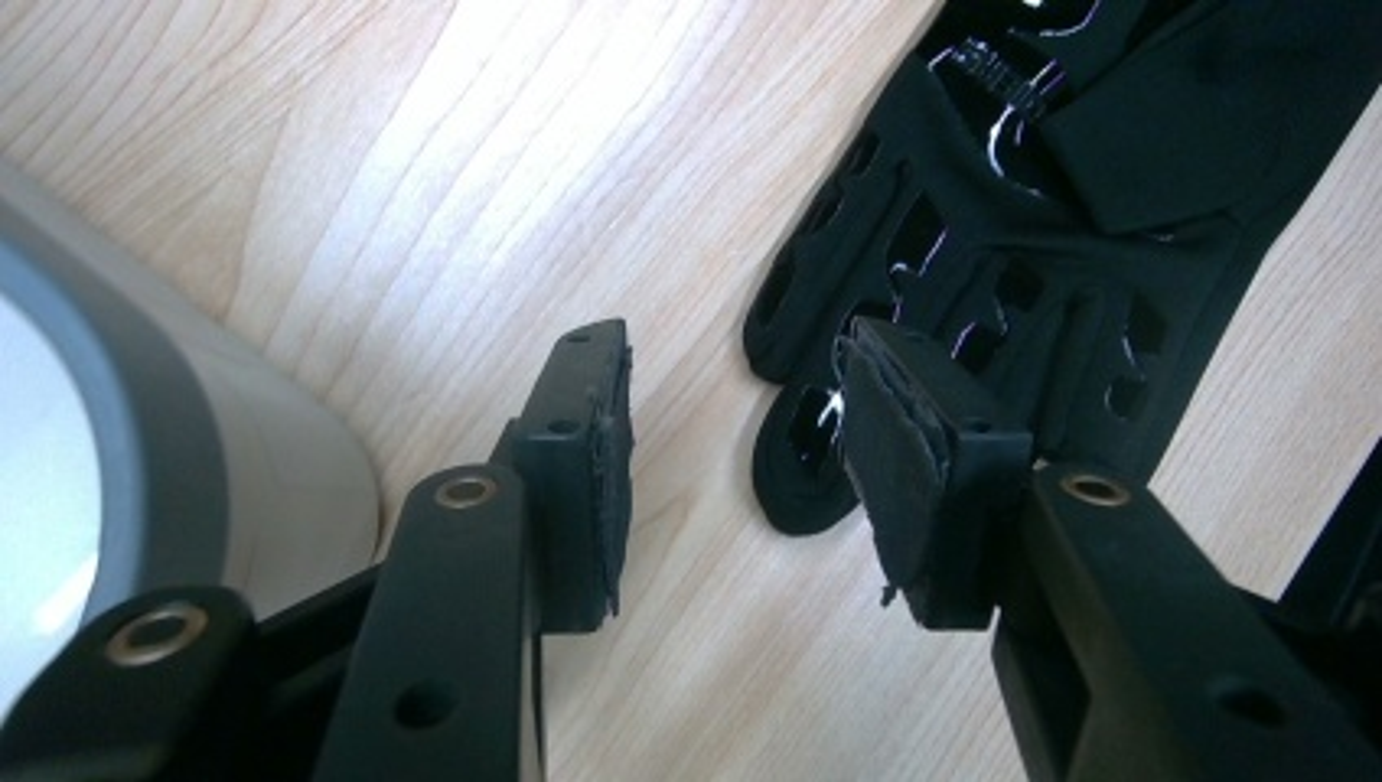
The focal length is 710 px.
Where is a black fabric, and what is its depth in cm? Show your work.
Pixel: (1057, 200)
Edges: (858, 137), (1213, 344)
Span in the image = √((1213 - 858)² + (344 - 137)²) = 411 px
Actual span ≈ 9.4 cm
Distance = focal length × actual span / span in the image = 710 × 9.4 / 411 = 16.2 cm
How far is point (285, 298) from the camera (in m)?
0.163
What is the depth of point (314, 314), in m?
0.163
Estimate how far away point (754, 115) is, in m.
0.175
